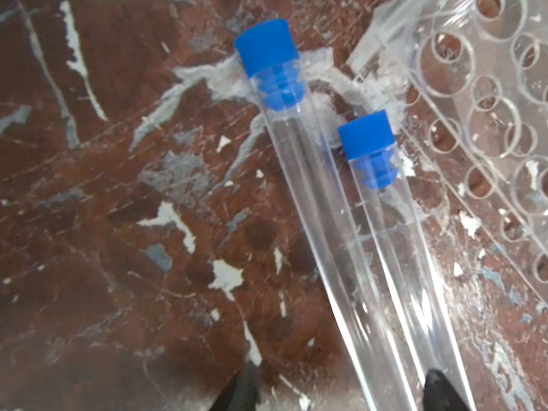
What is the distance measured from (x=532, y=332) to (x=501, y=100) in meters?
0.08

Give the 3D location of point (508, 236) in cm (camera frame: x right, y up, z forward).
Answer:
(8.2, -1.0, 11.7)

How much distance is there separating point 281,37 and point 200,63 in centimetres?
2.7

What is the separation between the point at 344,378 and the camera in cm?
12.3

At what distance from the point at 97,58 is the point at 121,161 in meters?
0.03

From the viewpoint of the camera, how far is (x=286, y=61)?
0.324 feet

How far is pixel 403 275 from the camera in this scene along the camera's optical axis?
11.9 centimetres

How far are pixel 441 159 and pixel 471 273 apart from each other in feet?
0.13

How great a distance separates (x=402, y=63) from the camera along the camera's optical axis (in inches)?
4.38

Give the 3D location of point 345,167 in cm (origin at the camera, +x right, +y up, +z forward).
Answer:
(2.4, 1.1, 11.6)

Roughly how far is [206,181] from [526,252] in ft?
0.36

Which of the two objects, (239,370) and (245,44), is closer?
(245,44)

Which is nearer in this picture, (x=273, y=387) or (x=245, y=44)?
(x=245, y=44)

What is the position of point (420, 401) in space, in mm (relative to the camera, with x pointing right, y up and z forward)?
(51, -64, 124)

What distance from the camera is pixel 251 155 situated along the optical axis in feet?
0.38

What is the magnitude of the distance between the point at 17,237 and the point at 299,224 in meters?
0.08

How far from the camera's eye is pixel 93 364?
122 mm

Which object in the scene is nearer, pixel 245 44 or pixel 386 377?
pixel 245 44

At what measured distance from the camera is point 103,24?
112 mm

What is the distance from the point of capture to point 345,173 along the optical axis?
0.380 feet

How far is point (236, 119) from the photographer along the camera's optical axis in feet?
0.38
